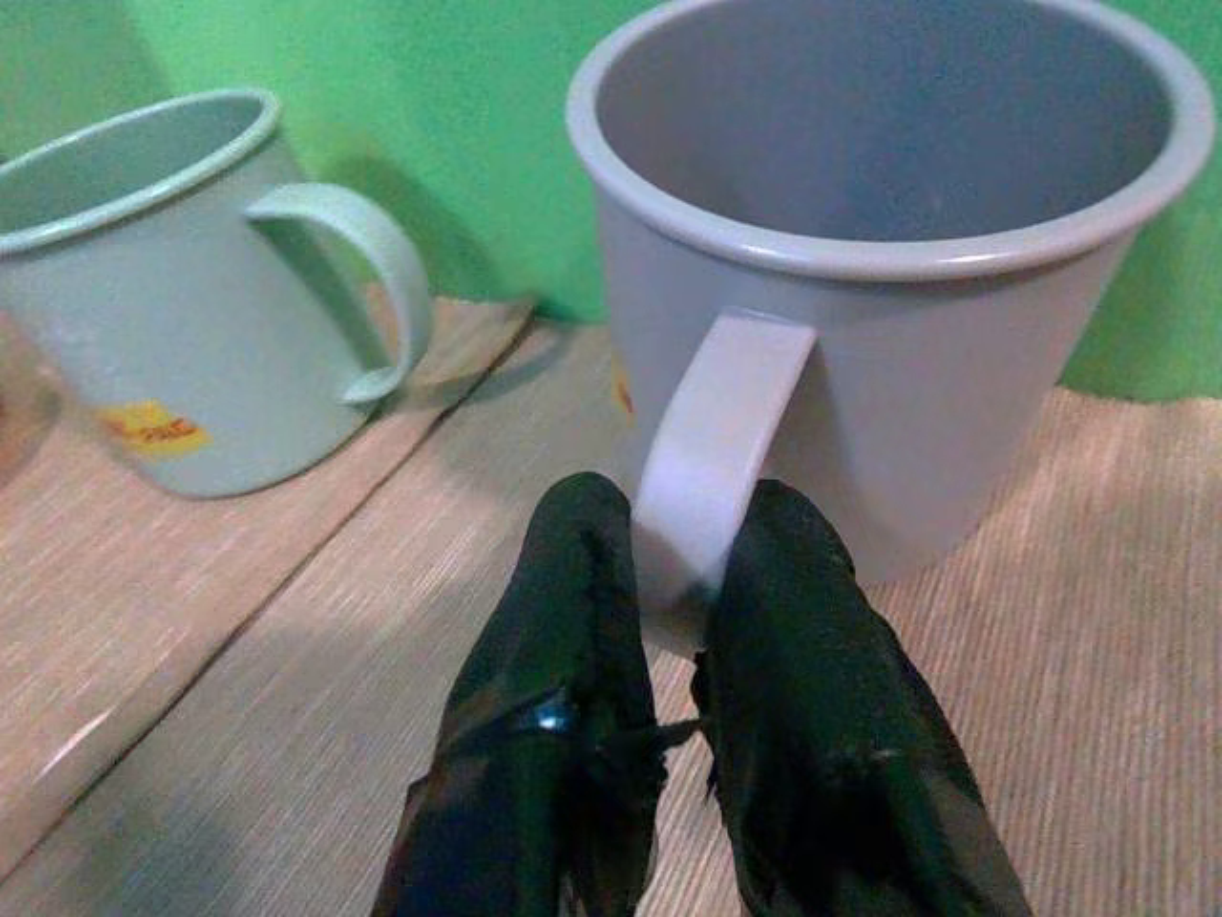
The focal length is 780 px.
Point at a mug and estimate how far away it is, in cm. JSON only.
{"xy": [172, 272], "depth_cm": 17.2}
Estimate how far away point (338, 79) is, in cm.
22.8
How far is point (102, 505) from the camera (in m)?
0.229
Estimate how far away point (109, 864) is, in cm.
15.3
